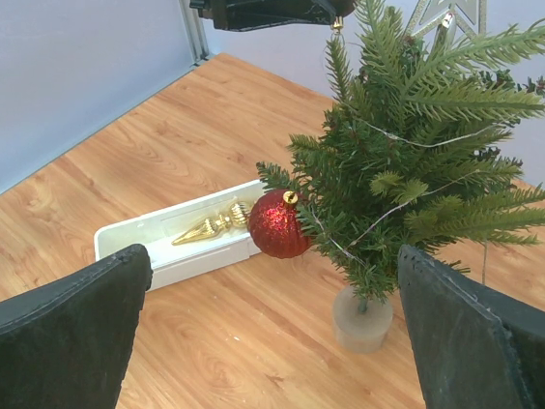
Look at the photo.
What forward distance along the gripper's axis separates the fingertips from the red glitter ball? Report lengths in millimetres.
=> ~107 mm
